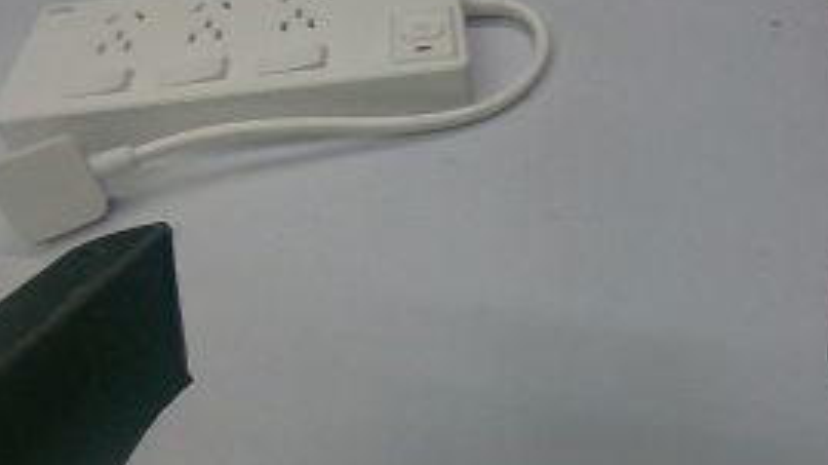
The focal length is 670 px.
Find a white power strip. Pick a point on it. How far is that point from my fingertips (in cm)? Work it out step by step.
Where the fingertips would meet: at (495, 241), depth ≈ 11.2 cm
White power strip: at (337, 41), depth ≈ 30.0 cm
Ahead = object depth − fingertip depth = 30.0 − 11.2 = 18.8 cm
Right of the fingertips ≈ -5.6 cm
Down from the fingertips ≈ -7.8 cm
Distance = √(ahead² + right² + down²) = √(18.8² + (-5.6)² + (-7.8)²) = 21.1 cm
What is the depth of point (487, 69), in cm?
31.6
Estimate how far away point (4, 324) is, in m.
0.06
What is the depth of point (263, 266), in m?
0.26
